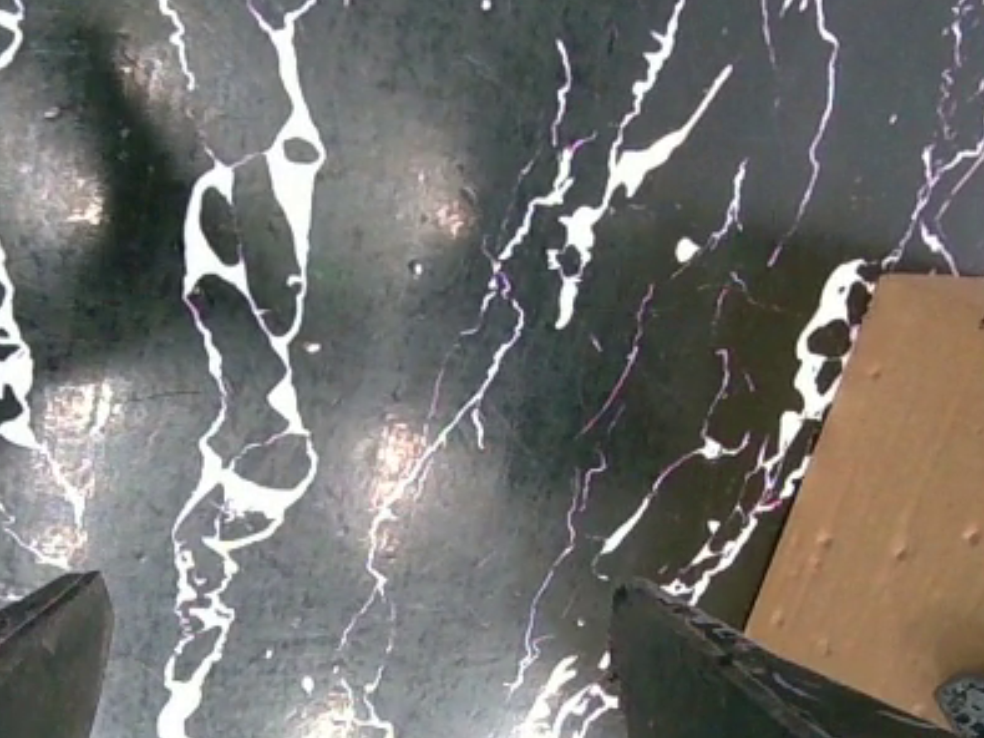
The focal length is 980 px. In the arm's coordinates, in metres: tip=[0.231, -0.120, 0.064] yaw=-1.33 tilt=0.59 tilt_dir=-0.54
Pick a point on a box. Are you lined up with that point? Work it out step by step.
Box: pixel (975, 519)
Going straight down, the gripper lands at: (237, 451)
Offset right in the picture: about 0.164 m
Offset up in the picture: about -0.028 m
Picture right, in the arm's axes = (cos(yaw), sin(yaw)) = (cos(-1.33), sin(-1.33)) = (0.238, -0.971)
Picture up, in the arm's axes = (-sin(yaw), cos(yaw)) = (0.971, 0.238)
Move = offset right * picture right + offset up * picture up = 0.164 * (0.238, -0.971) + (-0.028) * (0.971, 0.238) = (0.012, -0.166) m
Goal = tip + move = (0.231, -0.120) + (0.012, -0.166) = (0.243, -0.286) m
Distance to move = sqrt(0.012^2 + (-0.166)^2) = 0.166 m
Lined up (within 0.02 m)? 0.166 >= 0.02, so no
